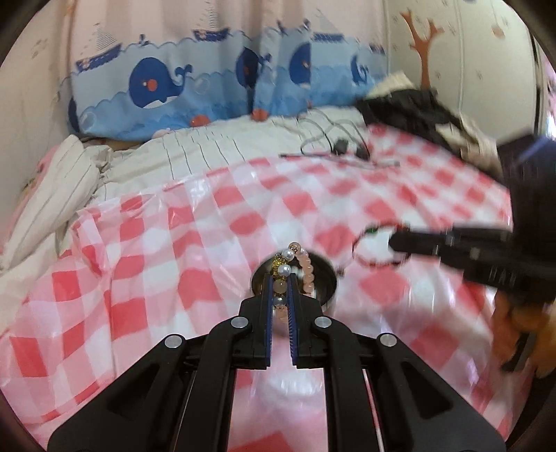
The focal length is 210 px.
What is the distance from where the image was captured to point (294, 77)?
760mm

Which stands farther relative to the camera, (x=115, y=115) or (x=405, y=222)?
(x=115, y=115)

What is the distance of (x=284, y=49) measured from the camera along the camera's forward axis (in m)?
0.678

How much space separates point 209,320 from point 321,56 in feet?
3.755

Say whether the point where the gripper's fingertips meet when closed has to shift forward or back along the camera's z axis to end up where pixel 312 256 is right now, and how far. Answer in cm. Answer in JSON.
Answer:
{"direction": "forward", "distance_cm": 12.7}

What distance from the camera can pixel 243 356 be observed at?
0.066 metres

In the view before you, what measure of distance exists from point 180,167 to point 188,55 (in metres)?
0.550

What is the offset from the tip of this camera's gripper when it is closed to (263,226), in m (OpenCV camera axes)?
(-0.021, -0.034, 0.216)

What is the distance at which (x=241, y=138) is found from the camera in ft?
2.239

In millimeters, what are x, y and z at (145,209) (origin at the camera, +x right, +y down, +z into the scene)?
(-280, -37, 395)

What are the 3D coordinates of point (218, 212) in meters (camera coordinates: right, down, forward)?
(-0.113, -0.027, 0.402)

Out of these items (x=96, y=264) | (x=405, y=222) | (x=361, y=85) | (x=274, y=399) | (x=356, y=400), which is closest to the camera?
(x=356, y=400)

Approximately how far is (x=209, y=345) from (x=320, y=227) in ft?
0.989

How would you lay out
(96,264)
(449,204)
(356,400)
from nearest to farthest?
(356,400) < (96,264) < (449,204)

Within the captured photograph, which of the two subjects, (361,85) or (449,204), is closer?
(449,204)

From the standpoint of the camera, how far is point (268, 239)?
331 millimetres

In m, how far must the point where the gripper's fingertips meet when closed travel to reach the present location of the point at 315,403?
0.138

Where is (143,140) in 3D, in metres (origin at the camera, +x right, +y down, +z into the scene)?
(-0.532, -0.342, 0.684)

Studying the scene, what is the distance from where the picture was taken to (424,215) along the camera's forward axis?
13.06 inches

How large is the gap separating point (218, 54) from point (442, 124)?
3.190ft

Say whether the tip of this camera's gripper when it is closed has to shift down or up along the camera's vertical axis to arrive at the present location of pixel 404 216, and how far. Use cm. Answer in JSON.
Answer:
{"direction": "up", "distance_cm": 5.3}

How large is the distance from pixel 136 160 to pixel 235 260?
1.909 ft

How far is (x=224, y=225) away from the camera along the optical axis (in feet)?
1.218

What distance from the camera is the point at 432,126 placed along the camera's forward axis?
1.809 ft

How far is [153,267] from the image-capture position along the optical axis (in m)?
0.282

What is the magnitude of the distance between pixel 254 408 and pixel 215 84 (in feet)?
3.485

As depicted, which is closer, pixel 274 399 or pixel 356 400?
pixel 356 400
